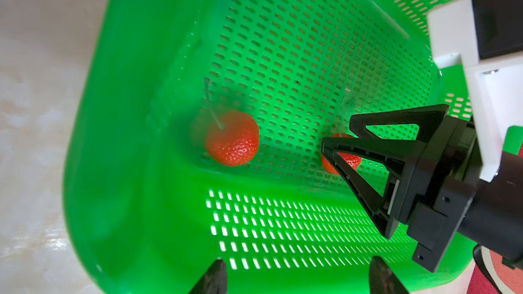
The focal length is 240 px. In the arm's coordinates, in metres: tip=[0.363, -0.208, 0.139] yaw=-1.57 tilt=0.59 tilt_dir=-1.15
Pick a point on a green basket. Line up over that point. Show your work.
Green basket: at (125, 147)
Where the gripper would land: (220, 172)
Error right in the image ≈ -0.052 m
Error up in the image ≈ 0.047 m
Image right, in the arm's axes = (cos(yaw), sin(yaw)) = (cos(-1.57), sin(-1.57)) = (0.001, -1.000)
Image up, in the arm's axes = (-sin(yaw), cos(yaw)) = (1.000, 0.001)
Move = error right × image right + error up × image up = -0.052 × (0.001, -1.000) + 0.047 × (1.000, 0.001) = (0.047, 0.052) m
Goal = tip + move = (0.363, -0.208) + (0.047, 0.052) = (0.410, -0.156) m
Distance to move = √(0.047² + 0.052²) = 0.070 m
Lined up already (within 0.02 m)? 0.070 ≥ 0.02, so no
